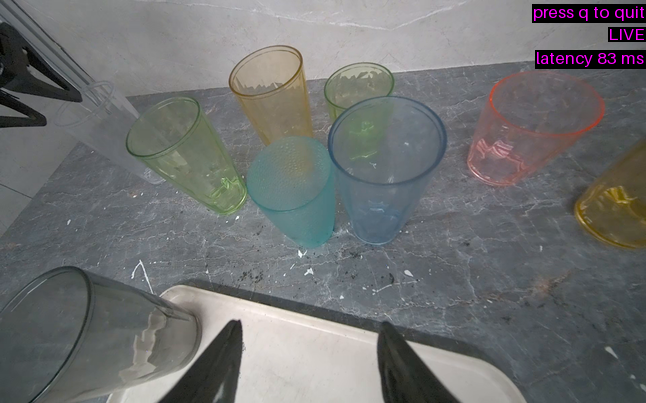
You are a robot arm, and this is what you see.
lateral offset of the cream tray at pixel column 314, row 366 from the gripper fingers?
0.8 cm to the right
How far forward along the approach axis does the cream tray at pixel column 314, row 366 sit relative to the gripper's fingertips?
about 6.9 cm
